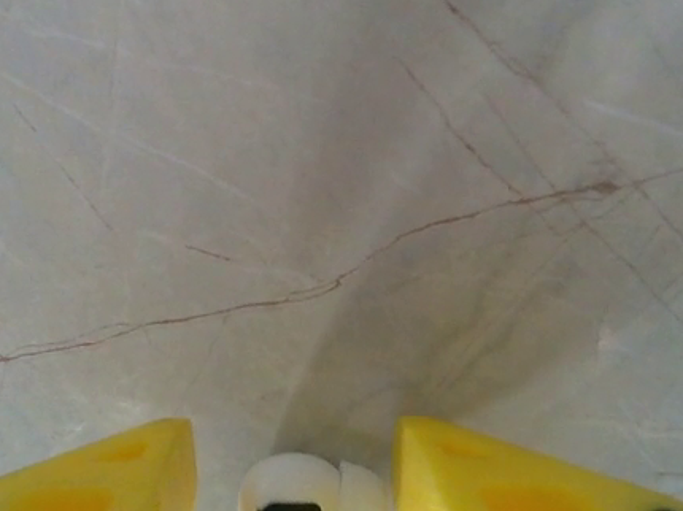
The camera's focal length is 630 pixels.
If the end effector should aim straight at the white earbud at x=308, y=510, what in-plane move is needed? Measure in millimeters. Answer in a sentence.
Before approaching the white earbud at x=308, y=510, the arm must first move 3 millimeters right and 8 millimeters down.

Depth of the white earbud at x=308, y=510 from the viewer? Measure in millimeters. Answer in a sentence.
The white earbud at x=308, y=510 appears at a camera distance of 93 millimeters.

